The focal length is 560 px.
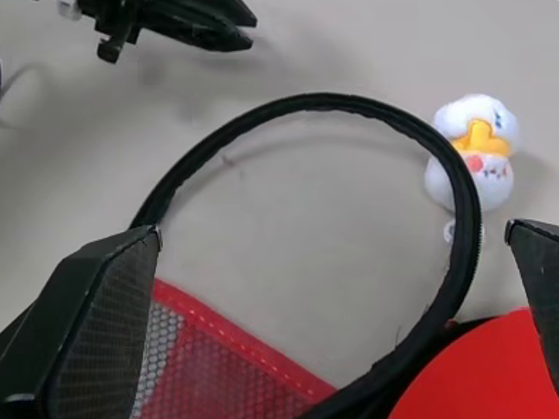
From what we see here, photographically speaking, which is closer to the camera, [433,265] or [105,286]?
[105,286]

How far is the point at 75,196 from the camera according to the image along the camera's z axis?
12.77 inches

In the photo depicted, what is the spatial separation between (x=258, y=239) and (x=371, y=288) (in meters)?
0.066

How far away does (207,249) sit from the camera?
0.984 ft

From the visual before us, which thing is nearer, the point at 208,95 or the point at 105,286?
the point at 105,286

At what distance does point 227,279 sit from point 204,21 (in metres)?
0.170

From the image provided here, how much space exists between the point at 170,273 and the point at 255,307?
0.050m

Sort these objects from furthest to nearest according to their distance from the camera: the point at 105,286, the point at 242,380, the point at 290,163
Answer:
the point at 290,163 > the point at 242,380 > the point at 105,286

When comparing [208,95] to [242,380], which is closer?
[242,380]

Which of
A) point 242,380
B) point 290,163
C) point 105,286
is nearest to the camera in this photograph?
point 105,286

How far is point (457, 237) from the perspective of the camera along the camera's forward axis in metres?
0.267

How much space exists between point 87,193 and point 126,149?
4.0cm

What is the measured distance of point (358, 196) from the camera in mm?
315

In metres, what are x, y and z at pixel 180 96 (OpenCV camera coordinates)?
(-0.068, -0.077, 0.375)

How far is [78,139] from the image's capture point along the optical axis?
0.354 meters

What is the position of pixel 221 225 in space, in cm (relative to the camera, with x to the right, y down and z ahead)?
(-3.2, 0.9, 30.9)

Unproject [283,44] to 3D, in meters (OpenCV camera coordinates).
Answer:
(0.003, -0.123, 0.409)

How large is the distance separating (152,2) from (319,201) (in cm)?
16.1

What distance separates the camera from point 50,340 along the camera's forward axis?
0.212ft

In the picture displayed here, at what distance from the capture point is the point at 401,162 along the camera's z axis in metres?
0.330

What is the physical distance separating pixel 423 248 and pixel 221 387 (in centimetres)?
12.7

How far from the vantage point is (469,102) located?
0.982ft

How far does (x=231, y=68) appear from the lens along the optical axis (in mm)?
393
